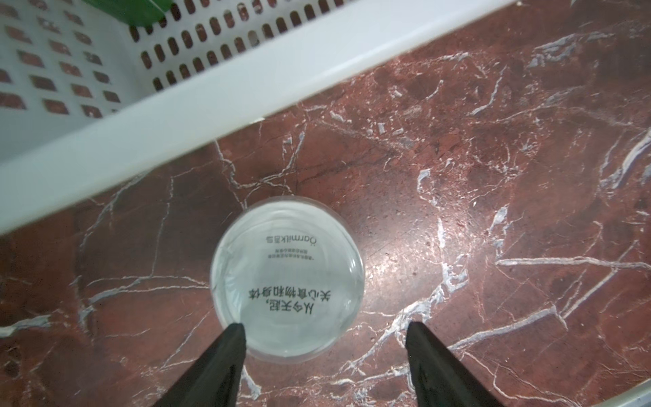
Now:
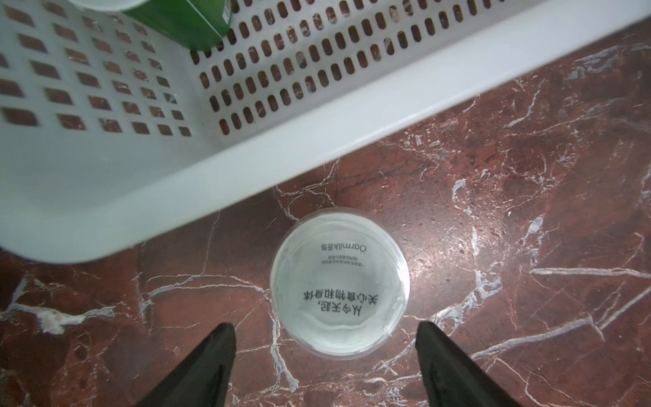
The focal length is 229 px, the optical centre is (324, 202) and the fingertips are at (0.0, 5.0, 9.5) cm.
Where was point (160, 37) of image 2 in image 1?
[91, 8]
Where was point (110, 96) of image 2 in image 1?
[11, 67]
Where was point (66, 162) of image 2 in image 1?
out of view
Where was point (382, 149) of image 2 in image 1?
[344, 137]
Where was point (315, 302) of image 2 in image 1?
[263, 300]
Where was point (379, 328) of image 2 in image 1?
[333, 326]
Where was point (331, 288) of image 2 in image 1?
[280, 285]
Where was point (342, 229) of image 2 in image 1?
[290, 219]
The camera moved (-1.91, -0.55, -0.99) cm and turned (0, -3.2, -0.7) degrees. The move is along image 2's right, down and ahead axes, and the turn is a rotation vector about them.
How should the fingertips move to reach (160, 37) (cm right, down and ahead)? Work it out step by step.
Match in image 1: (91, 8)
Lens distortion: small
Without the rotation = (91, 8) rotated by (0, 3.2, 0.7) degrees = (118, 15)
Parallax in x = 118 - 160 = -42 px
Pixels from centre = 118 - 324 = -206 px
Depth = (focal length · move right - pixels from centre · move ahead) / parallax = (229 · (-1.91) - (-206) · (-0.99)) / (-42) = (-437.39 - 203.94) / (-42) = -641.33 / (-42) = 15.3 cm
Right of the camera ≈ -11.0 cm
Down from the camera ≈ -10.4 cm
From the fingertips = (right, down, depth) - fingertips = (-11.0, -10.4, 15.3) - (0.0, 5.0, 9.5) = (-11.0, -15.4, 5.8) cm
Between the fingers? no
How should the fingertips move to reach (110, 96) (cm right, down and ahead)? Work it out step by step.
Match in image 1: (11, 67)
Lens distortion: small
Without the rotation = (11, 67) rotated by (0, 3.2, 0.7) degrees = (47, 73)
Parallax in x = 47 - 110 = -63 px
Pixels from centre = 47 - 324 = -277 px
Depth = (focal length · move right - pixels from centre · move ahead) / parallax = (229 · (-1.91) - (-277) · (-0.99)) / (-63) = (-437.39 - 274.23) / (-63) = -711.62 / (-63) = 11.3 cm
Right of the camera ≈ -10.7 cm
Down from the camera ≈ -4.9 cm
From the fingertips = (right, down, depth) - fingertips = (-10.7, -4.9, 11.3) - (0.0, 5.0, 9.5) = (-10.7, -9.9, 1.8) cm
Between the fingers? no
